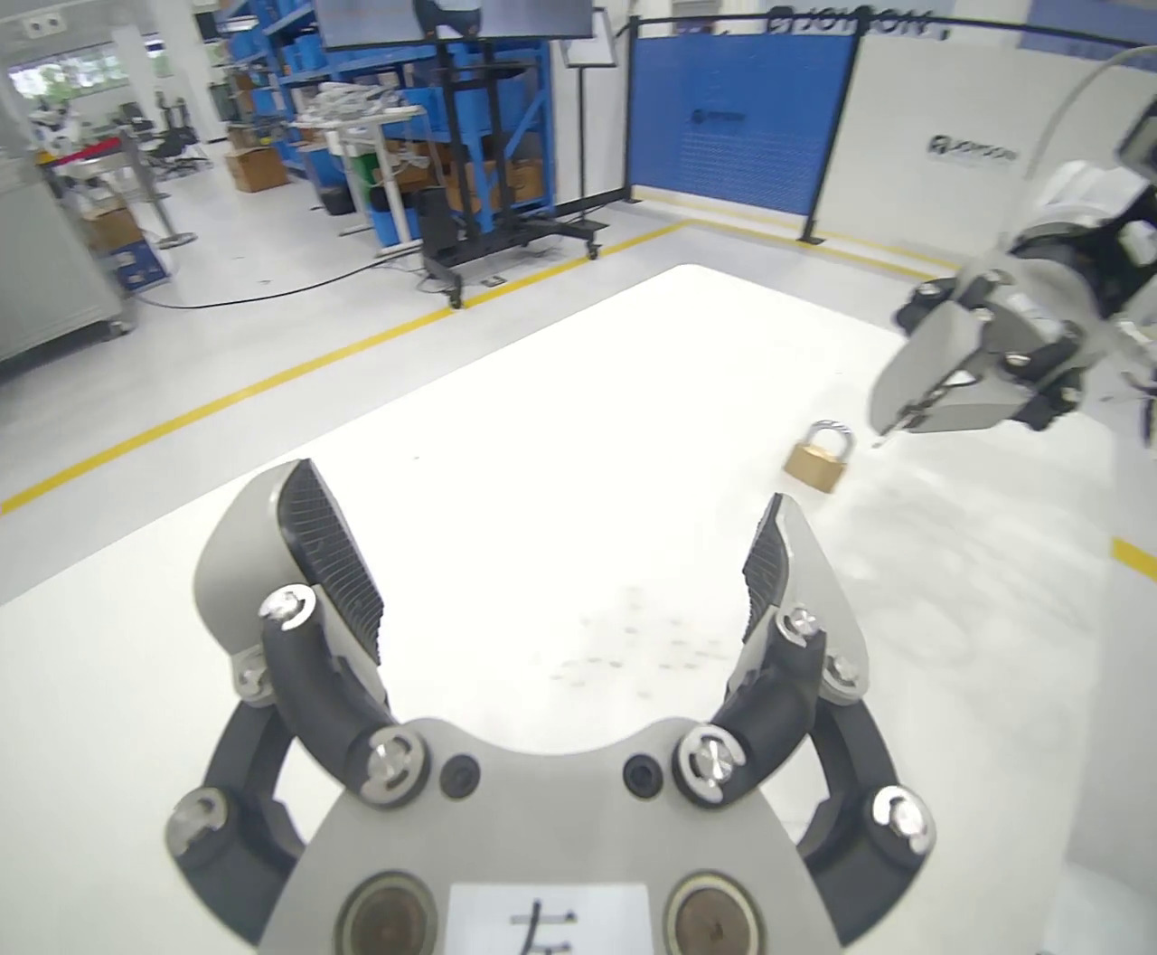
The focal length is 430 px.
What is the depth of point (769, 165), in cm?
270.9
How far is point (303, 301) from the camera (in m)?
2.416
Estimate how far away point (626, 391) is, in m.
0.474
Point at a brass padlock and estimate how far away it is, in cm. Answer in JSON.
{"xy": [813, 466], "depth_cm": 36.3}
